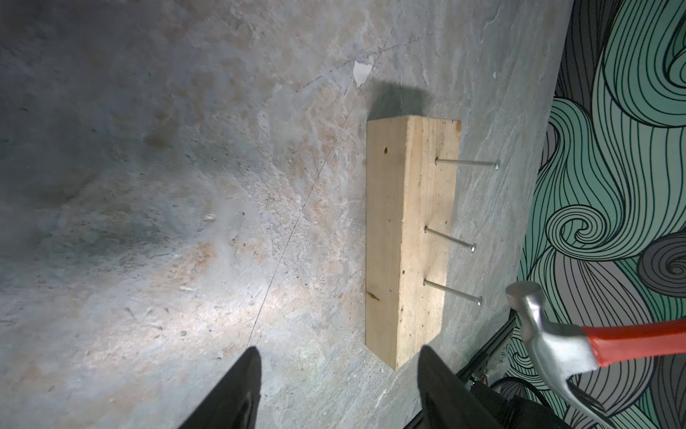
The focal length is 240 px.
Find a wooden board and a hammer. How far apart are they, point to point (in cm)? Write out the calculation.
Wooden board: at (411, 186), depth ~ 18.1 cm
Hammer: at (568, 350), depth ~ 17.1 cm
Gap in the image plane ~ 15.5 cm
Depth gap = 18.1 - 17.1 = 1.0 cm
Total distance = sqrt(gap in the image plane**2 + depth gap**2) = sqrt(15.5**2 + 1.0**2) = 15.5 cm
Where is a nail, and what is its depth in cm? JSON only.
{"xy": [430, 283], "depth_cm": 21.5}
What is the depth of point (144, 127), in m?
0.110
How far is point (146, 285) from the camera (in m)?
0.121
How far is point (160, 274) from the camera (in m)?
0.124
